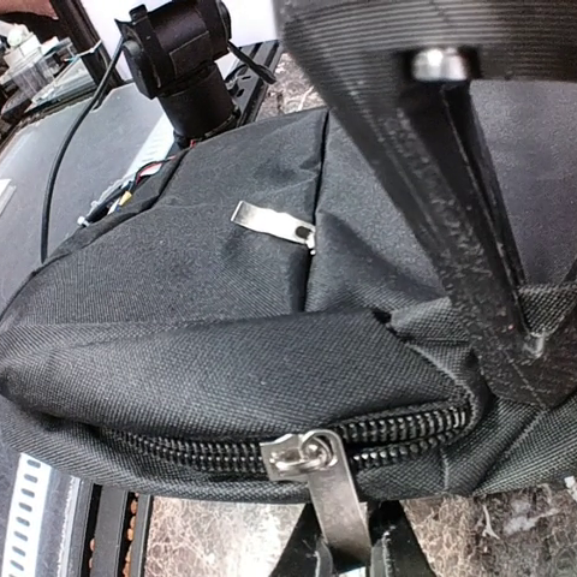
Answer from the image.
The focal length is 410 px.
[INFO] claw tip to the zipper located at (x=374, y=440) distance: 3.2 centimetres
